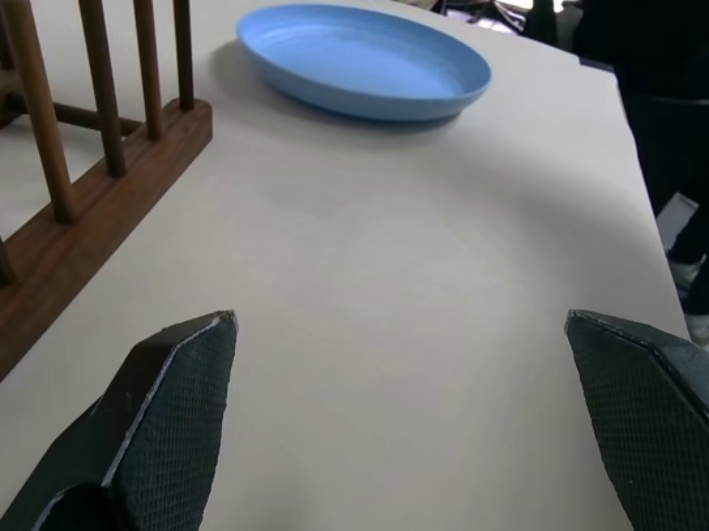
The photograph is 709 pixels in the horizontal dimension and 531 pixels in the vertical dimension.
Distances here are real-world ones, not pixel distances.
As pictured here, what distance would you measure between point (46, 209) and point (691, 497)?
0.216 m

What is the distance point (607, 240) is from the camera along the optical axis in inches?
11.44

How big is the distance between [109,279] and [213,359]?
0.437ft

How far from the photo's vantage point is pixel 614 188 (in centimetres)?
34.4

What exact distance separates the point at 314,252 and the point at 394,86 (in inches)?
8.72

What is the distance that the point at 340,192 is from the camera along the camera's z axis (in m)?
0.280

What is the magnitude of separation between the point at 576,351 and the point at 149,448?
7.8 centimetres

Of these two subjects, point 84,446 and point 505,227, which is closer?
point 84,446

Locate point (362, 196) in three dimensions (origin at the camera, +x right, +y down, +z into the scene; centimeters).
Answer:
(0.4, -3.7, 28.0)

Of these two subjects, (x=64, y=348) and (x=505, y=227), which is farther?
(x=505, y=227)

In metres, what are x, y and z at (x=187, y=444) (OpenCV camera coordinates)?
(-0.025, 0.026, 0.075)

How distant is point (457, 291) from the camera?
0.763 feet

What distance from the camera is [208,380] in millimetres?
86

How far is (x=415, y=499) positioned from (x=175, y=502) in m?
0.099

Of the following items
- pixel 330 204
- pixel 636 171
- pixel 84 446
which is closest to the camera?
pixel 84 446

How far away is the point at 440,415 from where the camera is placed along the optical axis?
0.178 metres

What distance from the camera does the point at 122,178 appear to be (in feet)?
0.739

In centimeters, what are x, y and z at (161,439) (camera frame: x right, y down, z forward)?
(-2.5, 2.3, 6.6)

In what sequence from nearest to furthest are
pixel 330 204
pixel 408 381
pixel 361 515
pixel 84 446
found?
pixel 84 446 → pixel 361 515 → pixel 408 381 → pixel 330 204

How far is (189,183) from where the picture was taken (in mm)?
262

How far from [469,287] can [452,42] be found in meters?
0.299

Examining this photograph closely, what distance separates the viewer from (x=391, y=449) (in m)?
0.163

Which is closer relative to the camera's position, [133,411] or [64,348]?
[133,411]
